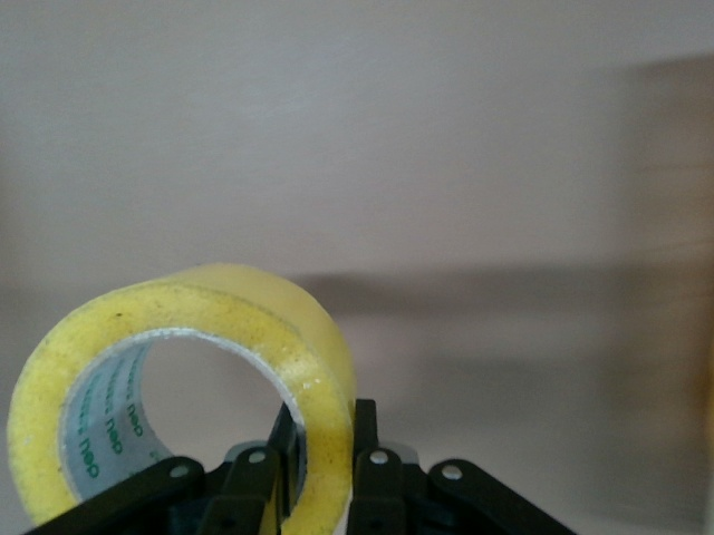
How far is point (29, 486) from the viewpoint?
0.427 feet

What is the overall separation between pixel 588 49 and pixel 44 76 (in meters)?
0.336

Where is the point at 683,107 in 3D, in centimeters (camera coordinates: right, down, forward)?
(17.8, -8.9, 23.5)

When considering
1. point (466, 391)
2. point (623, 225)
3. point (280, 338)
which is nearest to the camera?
point (280, 338)

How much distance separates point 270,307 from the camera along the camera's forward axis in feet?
0.424

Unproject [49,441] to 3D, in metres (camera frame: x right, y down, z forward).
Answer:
(-0.094, 0.052, 0.129)

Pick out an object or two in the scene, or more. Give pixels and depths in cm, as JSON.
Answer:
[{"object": "tape", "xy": [180, 369], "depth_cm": 30.3}]

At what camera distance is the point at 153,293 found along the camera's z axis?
0.411ft

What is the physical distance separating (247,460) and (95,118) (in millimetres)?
265

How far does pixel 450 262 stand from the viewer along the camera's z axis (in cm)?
26.8

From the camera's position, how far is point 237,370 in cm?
29.8

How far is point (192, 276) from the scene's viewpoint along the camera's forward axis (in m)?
0.134

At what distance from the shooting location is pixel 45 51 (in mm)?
277

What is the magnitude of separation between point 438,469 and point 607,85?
0.233 meters

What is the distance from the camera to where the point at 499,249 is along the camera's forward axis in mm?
263

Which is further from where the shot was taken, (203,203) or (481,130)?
(203,203)

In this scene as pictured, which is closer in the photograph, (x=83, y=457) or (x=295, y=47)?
(x=83, y=457)

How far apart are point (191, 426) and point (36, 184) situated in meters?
0.200
